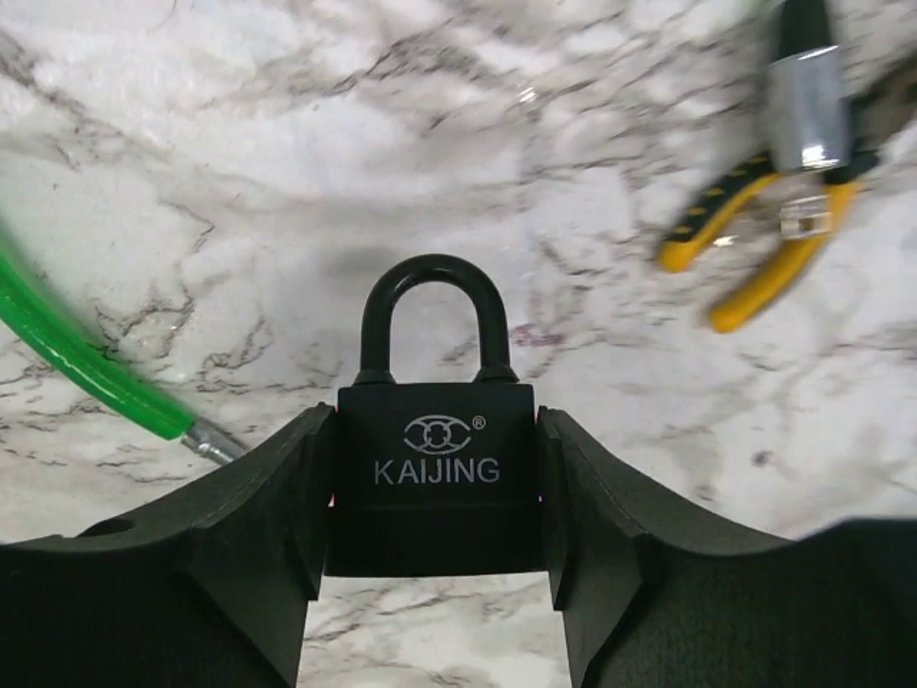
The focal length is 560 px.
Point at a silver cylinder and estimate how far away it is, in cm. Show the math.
Location: (807, 103)
Opposite edges: (798, 53), (815, 171)
Apparent span = sqrt((815 - 798)^2 + (171 - 53)^2) = 119 px
Actual span: about 4.0 cm
Depth = focal length * actual span / apparent span = 560 * 4.0 / 119 = 18.8 cm
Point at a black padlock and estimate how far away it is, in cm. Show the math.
Location: (434, 457)
Opposite edges: (434, 255), (434, 575)
Apparent span = 575 - 255 = 320 px
Actual span: about 8.6 cm
Depth = focal length * actual span / apparent span = 560 * 8.6 / 320 = 15.1 cm
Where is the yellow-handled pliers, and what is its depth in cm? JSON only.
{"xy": [880, 113], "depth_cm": 21.8}
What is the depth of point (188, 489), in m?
0.09
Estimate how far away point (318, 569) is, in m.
0.12
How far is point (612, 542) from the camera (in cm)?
7.5
